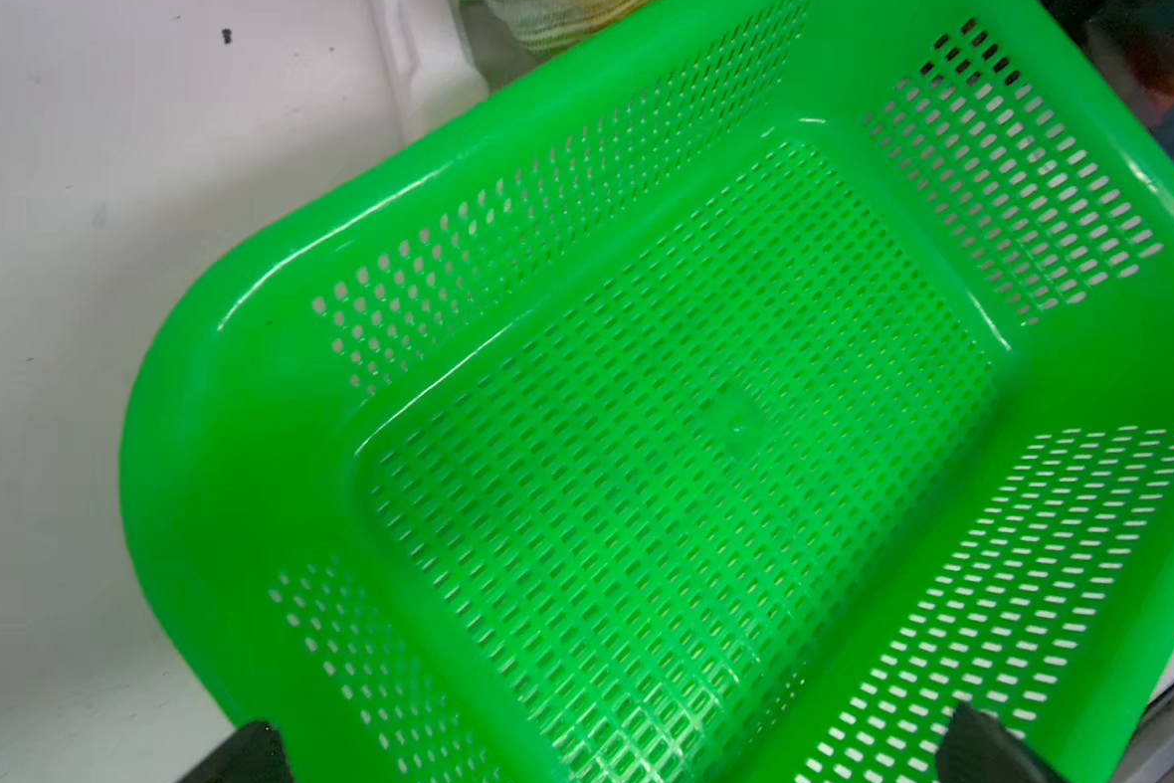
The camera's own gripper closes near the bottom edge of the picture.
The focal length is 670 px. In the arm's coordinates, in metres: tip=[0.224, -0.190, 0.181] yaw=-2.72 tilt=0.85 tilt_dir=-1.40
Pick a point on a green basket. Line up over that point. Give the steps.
Green basket: pixel (720, 424)
Spot straight below the gripper: (497, 678)
Offset right in the image ≈ 0.093 m
Offset up in the image ≈ 0.097 m
Image right, in the arm's axes = (cos(yaw), sin(yaw)) = (cos(-2.72), sin(-2.72)) = (-0.912, -0.409)
Image up, in the arm's axes = (-sin(yaw), cos(yaw)) = (0.409, -0.912)
Move = offset right × image right + offset up × image up = 0.093 × (-0.912, -0.409) + 0.097 × (0.409, -0.912) = (-0.045, -0.127) m
Target = tip + move = (0.224, -0.190) + (-0.045, -0.127) = (0.179, -0.317) m
Distance to move = √((-0.045)² + (-0.127)²) = 0.135 m
Already lined up (within 0.02 m)? 0.135 ≥ 0.02, so no
